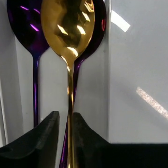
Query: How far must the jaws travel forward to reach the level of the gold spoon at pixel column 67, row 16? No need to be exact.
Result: 0.04 meters
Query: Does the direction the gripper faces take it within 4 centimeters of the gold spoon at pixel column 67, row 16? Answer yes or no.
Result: no
